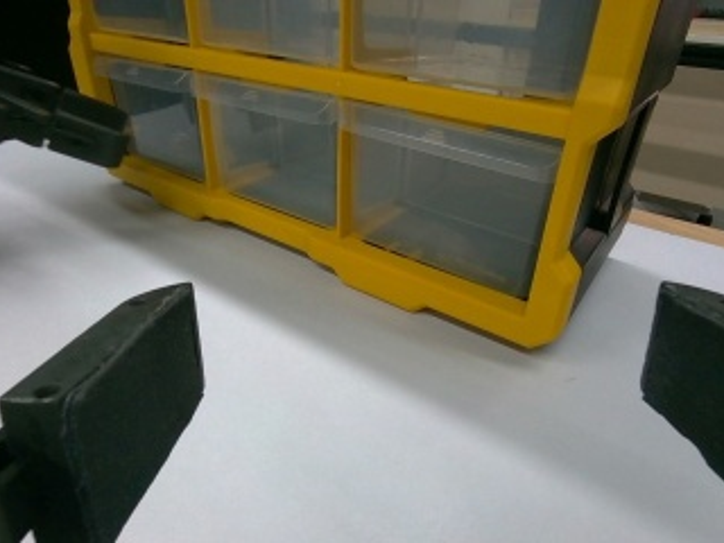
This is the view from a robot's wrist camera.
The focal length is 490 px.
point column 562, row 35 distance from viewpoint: 18.6 cm
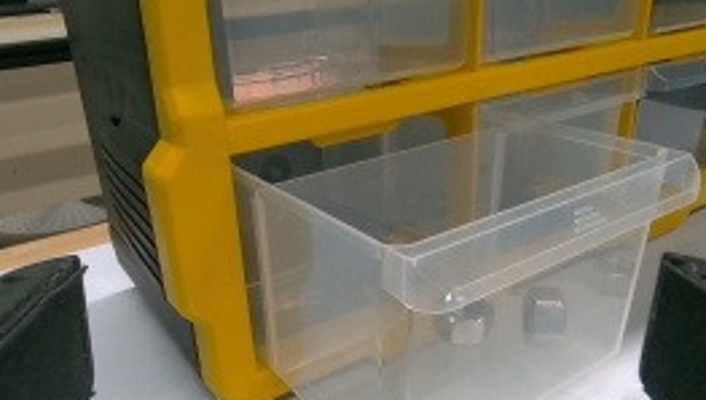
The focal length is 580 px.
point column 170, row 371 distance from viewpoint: 25.3 cm
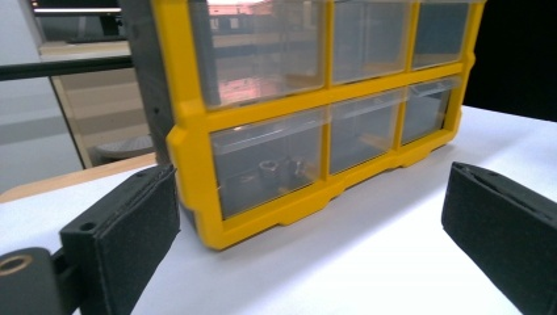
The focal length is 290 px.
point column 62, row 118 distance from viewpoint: 112.2 cm
